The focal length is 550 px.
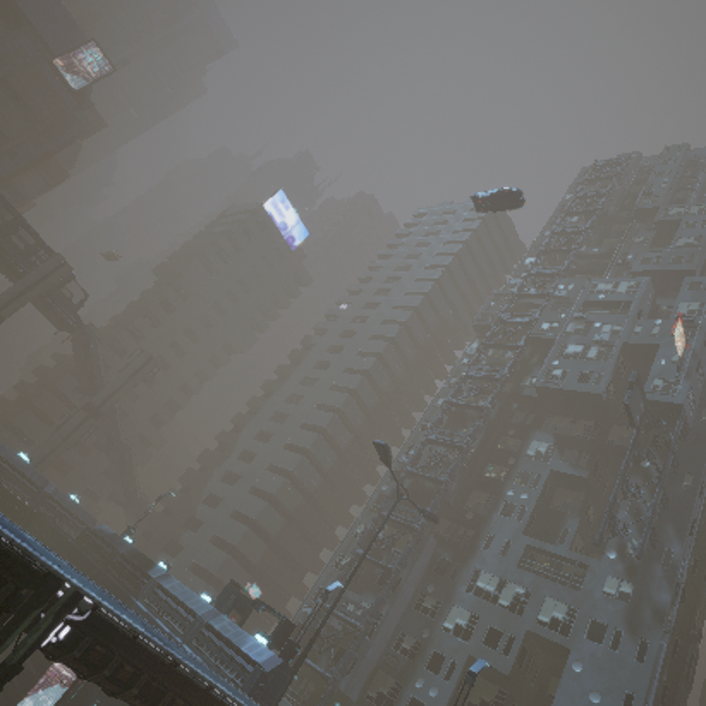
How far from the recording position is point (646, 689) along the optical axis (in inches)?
1244

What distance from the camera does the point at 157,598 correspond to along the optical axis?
35837 millimetres

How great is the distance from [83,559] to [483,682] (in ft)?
95.3

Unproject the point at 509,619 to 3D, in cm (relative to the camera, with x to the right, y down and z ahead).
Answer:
(1070, 1772, 3818)

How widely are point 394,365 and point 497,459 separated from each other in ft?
81.5

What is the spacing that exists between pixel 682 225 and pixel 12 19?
275ft

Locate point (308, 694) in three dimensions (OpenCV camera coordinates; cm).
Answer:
(-303, 2477, 4299)

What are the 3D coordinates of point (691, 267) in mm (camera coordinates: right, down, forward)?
(32918, -8389, 50761)

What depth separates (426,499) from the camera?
47994mm

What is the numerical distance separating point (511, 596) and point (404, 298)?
145 feet

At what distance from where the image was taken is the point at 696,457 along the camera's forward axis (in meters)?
39.2

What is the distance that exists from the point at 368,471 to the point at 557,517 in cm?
2925

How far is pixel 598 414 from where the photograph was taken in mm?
45777

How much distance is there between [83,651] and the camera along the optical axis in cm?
1831

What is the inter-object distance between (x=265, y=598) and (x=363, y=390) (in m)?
24.2

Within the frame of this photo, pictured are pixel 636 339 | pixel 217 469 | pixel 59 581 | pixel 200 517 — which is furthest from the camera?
pixel 217 469

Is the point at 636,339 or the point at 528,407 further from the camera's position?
the point at 528,407

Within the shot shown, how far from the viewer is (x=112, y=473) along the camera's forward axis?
2761 inches

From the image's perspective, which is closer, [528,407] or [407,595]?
[407,595]

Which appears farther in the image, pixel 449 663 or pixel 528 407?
pixel 528 407

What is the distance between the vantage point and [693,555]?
1466 inches

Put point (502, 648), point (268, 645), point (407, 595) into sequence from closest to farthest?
point (268, 645), point (502, 648), point (407, 595)

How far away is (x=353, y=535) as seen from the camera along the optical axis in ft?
165
